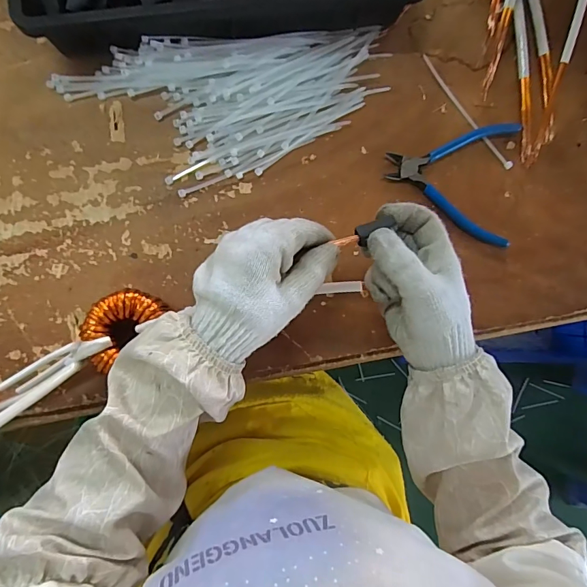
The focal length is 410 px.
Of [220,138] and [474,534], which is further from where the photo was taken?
[220,138]

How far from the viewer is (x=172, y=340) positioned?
0.984 feet

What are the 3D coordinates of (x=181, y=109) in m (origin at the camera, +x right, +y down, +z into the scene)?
(-0.111, -0.183, 0.411)

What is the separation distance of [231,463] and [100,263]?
253mm

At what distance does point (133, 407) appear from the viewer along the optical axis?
30.6 centimetres

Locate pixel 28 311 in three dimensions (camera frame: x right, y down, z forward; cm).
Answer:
(-25.3, 1.7, 39.6)

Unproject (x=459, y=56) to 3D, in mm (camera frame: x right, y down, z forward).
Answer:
(176, -252, 440)

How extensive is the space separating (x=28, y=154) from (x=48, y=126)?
0.034 meters

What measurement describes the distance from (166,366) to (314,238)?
14.3cm

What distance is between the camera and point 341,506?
0.295 metres

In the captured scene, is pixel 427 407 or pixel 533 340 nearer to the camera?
pixel 427 407

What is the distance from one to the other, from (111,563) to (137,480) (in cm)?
6.3

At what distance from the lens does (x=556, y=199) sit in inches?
17.31

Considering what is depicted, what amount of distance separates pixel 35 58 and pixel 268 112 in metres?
0.238

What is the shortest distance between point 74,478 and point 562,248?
50.0cm

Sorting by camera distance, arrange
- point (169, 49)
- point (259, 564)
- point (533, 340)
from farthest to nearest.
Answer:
point (533, 340) > point (169, 49) > point (259, 564)

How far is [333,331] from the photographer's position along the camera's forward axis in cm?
42.0

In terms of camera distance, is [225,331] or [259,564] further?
[225,331]

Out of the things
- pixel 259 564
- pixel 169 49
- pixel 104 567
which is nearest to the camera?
pixel 259 564

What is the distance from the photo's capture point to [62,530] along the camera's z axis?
289 millimetres

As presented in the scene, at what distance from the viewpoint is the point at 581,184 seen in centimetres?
43.9

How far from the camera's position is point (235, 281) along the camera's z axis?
296mm

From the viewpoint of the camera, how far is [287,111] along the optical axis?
0.422 metres
